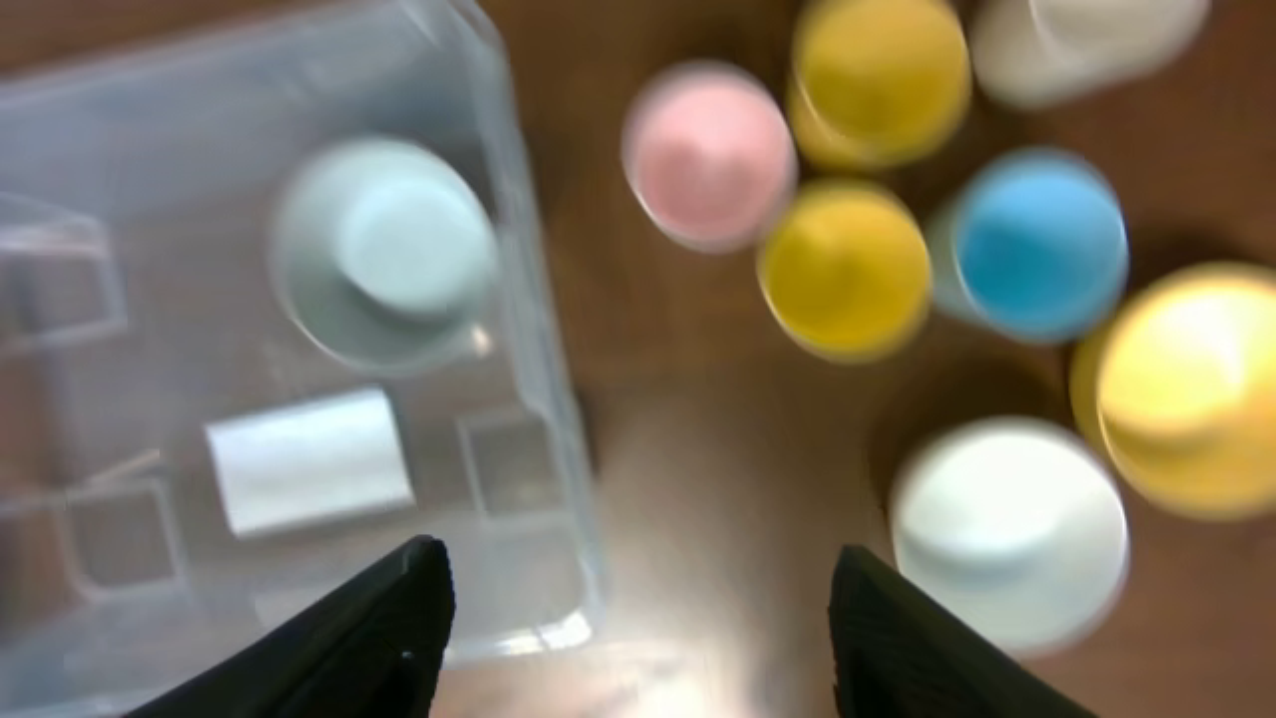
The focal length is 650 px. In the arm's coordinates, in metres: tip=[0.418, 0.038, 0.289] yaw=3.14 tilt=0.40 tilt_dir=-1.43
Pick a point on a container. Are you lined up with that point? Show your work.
Container: pixel (162, 365)
Where the gripper would land: (665, 396)
Gap right in the picture ≈ -0.325 m
Gap up in the picture ≈ 0.016 m
Picture right, in the arm's axes = (cos(yaw), sin(yaw)) = (cos(3.14), sin(3.14)) = (-1.000, 0.002)
Picture up, in the arm's axes = (-sin(yaw), cos(yaw)) = (-0.002, -1.000)
Move = gap right × picture right + gap up × picture up = -0.325 × (-1.000, 0.002) + 0.016 × (-0.002, -1.000) = (0.325, -0.017) m
Target = tip + move = (0.418, 0.038) + (0.325, -0.017) = (0.743, 0.021) m
Distance to move = √(0.325² + (-0.017)²) = 0.325 m
Lined up (within 0.02 m)? 0.325 ≥ 0.02, so no
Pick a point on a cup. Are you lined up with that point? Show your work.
Cup: pixel (844, 266)
Where the gripper would land: (665, 396)
Gap right in the picture ≈ 0.092 m
Gap up in the picture ≈ 0.072 m
Picture right, in the arm's axes = (cos(yaw), sin(yaw)) = (cos(3.14), sin(3.14)) = (-1.000, 0.002)
Picture up, in the arm's axes = (-sin(yaw), cos(yaw)) = (-0.002, -1.000)
Move = gap right × picture right + gap up × picture up = 0.092 × (-1.000, 0.002) + 0.072 × (-0.002, -1.000) = (-0.092, -0.072) m
Target = tip + move = (0.418, 0.038) + (-0.092, -0.072) = (0.326, -0.034) m
Distance to move = √((-0.092)² + (-0.072)²) = 0.117 m
Lined up (within 0.02 m)? 0.117 ≥ 0.02, so no
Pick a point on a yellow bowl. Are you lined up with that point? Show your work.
Yellow bowl: pixel (1177, 367)
Where the gripper would land: (665, 396)
Gap right in the picture ≈ 0.296 m
Gap up in the picture ≈ 0.018 m
Picture right, in the arm's axes = (cos(yaw), sin(yaw)) = (cos(3.14), sin(3.14)) = (-1.000, 0.002)
Picture up, in the arm's axes = (-sin(yaw), cos(yaw)) = (-0.002, -1.000)
Move = gap right × picture right + gap up × picture up = 0.296 × (-1.000, 0.002) + 0.018 × (-0.002, -1.000) = (-0.296, -0.017) m
Target = tip + move = (0.418, 0.038) + (-0.296, -0.017) = (0.122, 0.021) m
Distance to move = √((-0.296)² + (-0.017)²) = 0.296 m
Lined up (within 0.02 m)? 0.296 ≥ 0.02, so no
